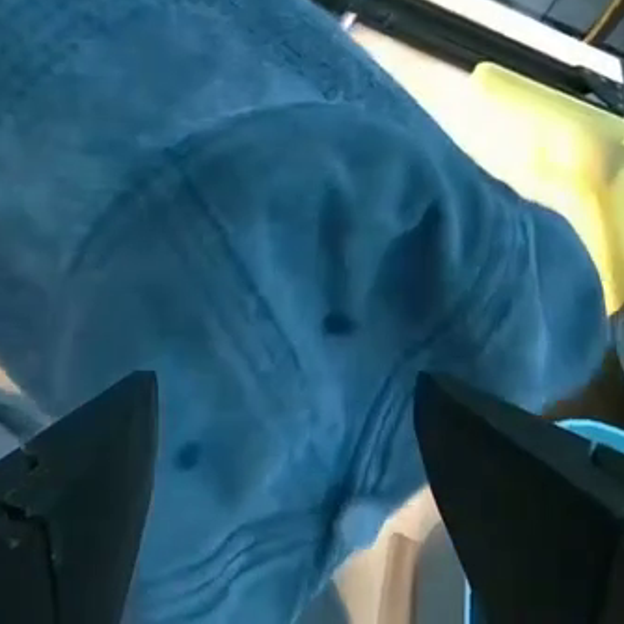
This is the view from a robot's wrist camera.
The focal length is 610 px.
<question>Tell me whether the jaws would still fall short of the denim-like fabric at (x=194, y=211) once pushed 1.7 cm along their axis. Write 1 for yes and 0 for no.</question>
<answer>1</answer>
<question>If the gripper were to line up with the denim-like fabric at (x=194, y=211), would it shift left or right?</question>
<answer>left</answer>
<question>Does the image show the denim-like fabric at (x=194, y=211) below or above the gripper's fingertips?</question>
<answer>above</answer>
